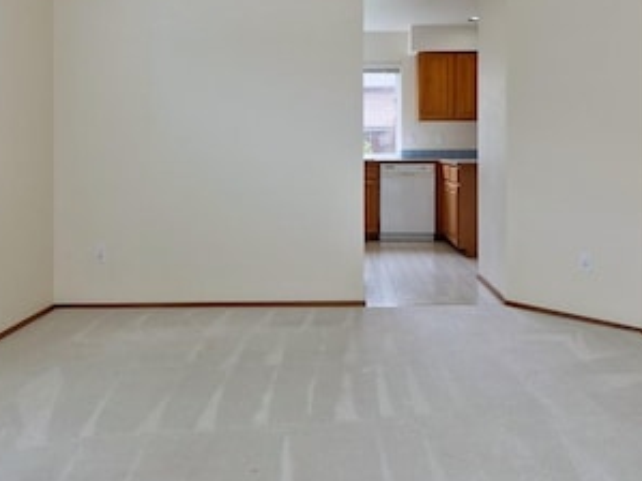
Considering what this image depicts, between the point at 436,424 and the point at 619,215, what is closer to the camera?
the point at 436,424

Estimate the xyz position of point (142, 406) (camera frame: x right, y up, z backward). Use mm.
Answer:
(-722, -657, -2693)

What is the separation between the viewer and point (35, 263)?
13.3ft

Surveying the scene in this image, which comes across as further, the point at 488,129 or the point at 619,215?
the point at 488,129

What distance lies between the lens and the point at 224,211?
4.30 meters

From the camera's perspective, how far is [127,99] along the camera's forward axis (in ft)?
13.8

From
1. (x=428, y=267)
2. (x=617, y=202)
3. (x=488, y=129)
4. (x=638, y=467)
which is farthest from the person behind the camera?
(x=428, y=267)

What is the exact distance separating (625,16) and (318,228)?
2.26 m

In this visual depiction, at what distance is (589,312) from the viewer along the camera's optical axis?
400 cm

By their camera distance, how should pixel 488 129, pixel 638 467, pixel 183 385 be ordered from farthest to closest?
pixel 488 129 > pixel 183 385 > pixel 638 467

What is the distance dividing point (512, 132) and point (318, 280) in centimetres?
161

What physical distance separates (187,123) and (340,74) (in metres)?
1.07

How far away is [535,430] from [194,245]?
2.55 meters

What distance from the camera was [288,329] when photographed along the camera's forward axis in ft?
12.5

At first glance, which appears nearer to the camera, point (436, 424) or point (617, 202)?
point (436, 424)

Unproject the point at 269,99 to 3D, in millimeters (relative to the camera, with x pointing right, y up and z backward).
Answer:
(-346, 947, -4218)

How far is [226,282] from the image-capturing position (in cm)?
436

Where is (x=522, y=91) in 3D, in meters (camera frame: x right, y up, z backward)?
(1.30, 0.98, -4.12)

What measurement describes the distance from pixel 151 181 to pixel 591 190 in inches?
110

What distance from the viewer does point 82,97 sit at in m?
4.18

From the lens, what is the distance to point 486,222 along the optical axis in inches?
196

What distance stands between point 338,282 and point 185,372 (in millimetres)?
1517

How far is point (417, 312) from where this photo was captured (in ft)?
13.8
